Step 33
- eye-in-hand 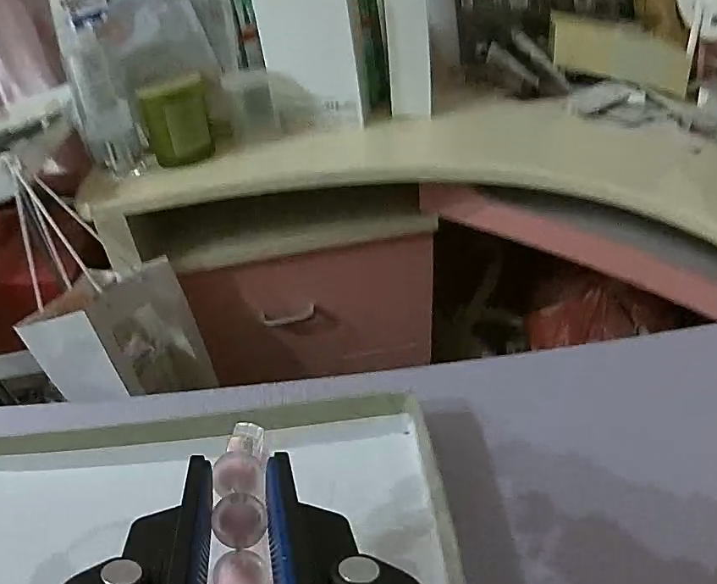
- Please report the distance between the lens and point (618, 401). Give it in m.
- 0.257 meters
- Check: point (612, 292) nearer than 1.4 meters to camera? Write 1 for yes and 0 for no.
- 1
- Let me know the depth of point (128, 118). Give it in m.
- 0.518 meters
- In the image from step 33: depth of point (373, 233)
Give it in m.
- 0.606 meters
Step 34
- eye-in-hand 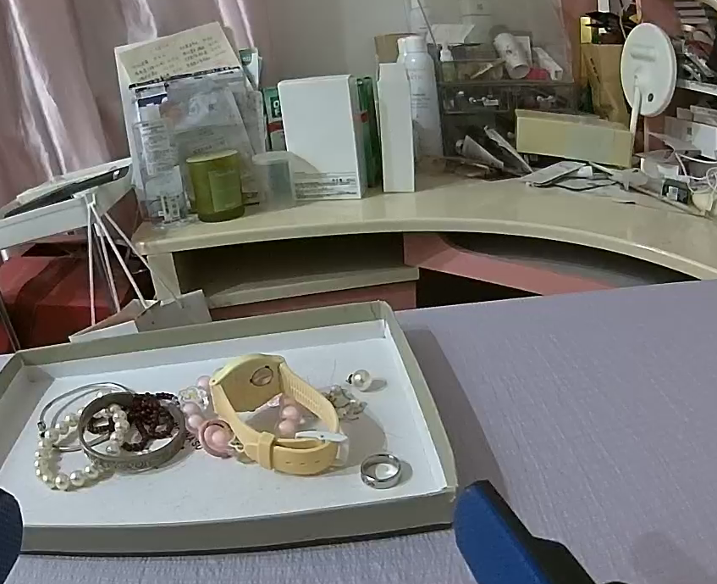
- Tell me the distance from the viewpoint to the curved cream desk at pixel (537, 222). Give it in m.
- 0.651 meters
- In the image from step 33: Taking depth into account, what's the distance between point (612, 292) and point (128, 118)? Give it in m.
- 0.710 meters
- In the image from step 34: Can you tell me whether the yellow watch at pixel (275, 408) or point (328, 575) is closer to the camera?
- point (328, 575)
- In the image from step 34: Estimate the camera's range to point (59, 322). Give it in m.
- 0.668 meters
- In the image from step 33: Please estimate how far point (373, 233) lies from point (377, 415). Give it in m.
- 0.382 meters
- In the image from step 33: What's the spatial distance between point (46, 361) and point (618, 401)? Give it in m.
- 0.560 meters
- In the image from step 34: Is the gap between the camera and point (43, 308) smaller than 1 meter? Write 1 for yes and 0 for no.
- 1
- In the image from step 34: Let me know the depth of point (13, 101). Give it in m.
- 0.866 meters
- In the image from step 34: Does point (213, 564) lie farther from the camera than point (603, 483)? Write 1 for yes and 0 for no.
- 0
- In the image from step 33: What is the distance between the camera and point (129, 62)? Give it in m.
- 0.506 meters
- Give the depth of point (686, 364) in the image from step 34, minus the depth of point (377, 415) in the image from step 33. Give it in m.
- 0.083 meters
